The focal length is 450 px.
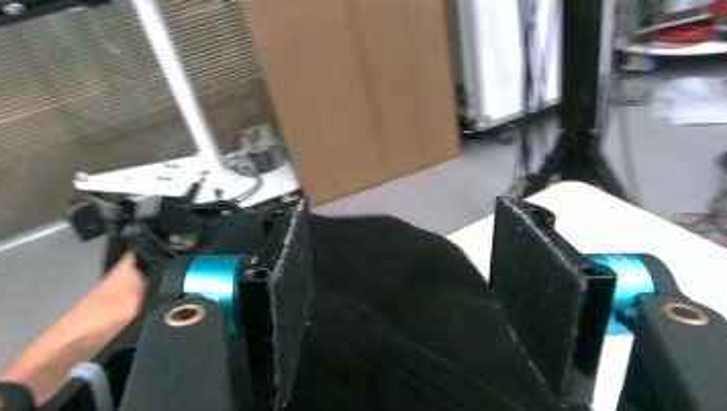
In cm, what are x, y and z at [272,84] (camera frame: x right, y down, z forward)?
(-32.4, -43.0, 158.4)

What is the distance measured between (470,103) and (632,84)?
1.047m

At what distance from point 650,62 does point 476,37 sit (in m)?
1.301

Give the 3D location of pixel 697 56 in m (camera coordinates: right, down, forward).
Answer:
(1.790, -0.800, 2.397)

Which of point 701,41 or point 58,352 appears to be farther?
point 701,41

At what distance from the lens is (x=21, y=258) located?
6.721 feet

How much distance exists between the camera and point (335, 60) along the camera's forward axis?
1615 millimetres

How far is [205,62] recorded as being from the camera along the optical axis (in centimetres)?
198.8

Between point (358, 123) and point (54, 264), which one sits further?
point (54, 264)

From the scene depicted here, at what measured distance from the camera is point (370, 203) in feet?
5.927

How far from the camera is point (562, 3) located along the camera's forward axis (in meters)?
1.123

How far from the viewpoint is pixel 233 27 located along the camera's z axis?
1958 millimetres

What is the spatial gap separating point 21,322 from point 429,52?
6.069ft

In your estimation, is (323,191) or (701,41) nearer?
(323,191)

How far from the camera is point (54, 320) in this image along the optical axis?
5.226 feet

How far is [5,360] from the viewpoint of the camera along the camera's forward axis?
1.464 meters

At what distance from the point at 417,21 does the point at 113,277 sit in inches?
61.53
